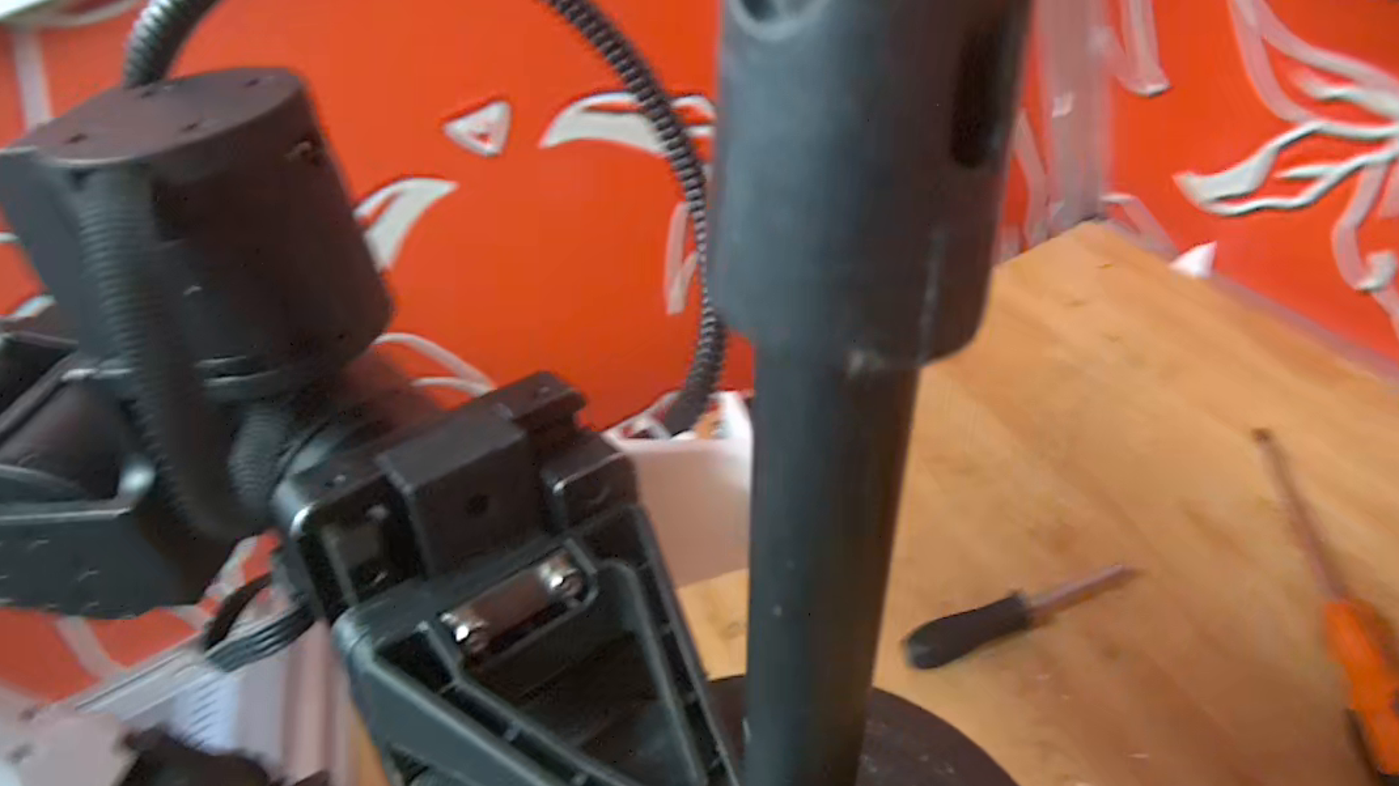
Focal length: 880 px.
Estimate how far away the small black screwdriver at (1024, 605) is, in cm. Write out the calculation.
Physical size ≈ 14.0 cm
Endpoints: (906, 656), (1119, 565)
Size in the image = √((1119 − 906)² + (656 − 565)²) = 232 px
Depth = focal length × physical size / size in the image = 880 × 14.0 / 232 = 53.1 cm
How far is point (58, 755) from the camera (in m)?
0.377
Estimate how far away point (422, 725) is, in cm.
16.7
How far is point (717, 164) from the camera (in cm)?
7.5
